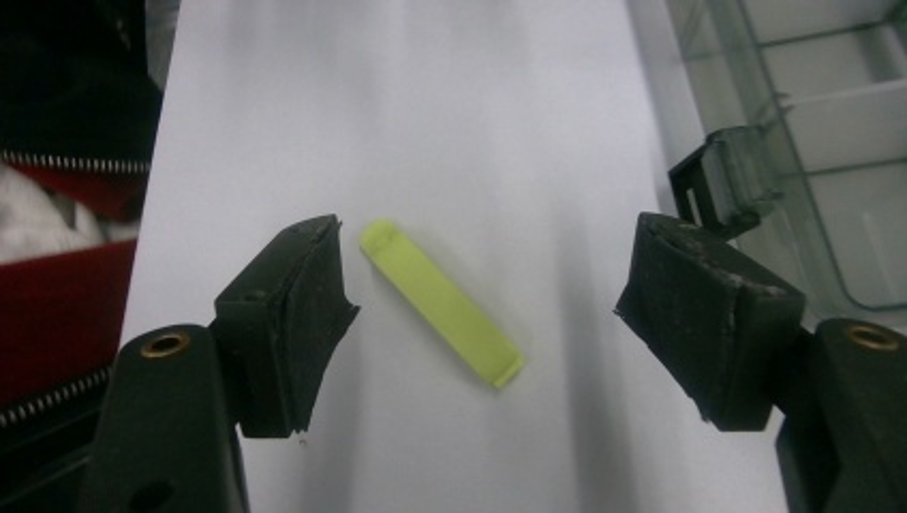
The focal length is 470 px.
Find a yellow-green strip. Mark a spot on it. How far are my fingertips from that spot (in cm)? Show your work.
Where the fingertips would meet: at (489, 283), depth ~ 11.2 cm
Yellow-green strip: at (435, 296), depth ~ 13.5 cm
Ahead = object depth - fingertip depth = 13.5 - 11.2 = 2.3 cm
Right of the fingertips ~ -1.4 cm
Down from the fingertips ~ 0.5 cm
Distance = sqrt(ahead**2 + right**2 + down**2) = sqrt(2.3**2 + (-1.4)**2 + 0.5**2) = 2.7 cm
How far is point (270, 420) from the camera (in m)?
0.069
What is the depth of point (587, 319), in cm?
13.7
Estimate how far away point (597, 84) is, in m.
0.161
